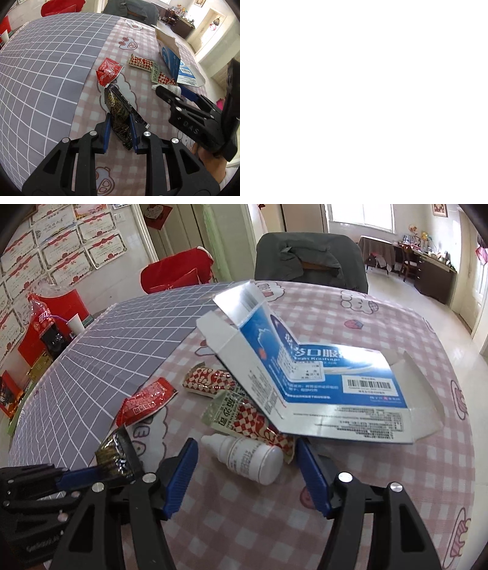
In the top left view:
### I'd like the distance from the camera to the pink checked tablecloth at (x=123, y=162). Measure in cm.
10.5 centimeters

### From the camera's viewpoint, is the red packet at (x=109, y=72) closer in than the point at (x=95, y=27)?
yes

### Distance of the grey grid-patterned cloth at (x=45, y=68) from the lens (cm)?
13.7 centimeters

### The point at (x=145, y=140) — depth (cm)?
7.0 centimeters

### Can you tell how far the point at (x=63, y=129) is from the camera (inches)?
4.2 inches

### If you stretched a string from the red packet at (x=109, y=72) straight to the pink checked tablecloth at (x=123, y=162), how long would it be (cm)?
14.1 centimeters

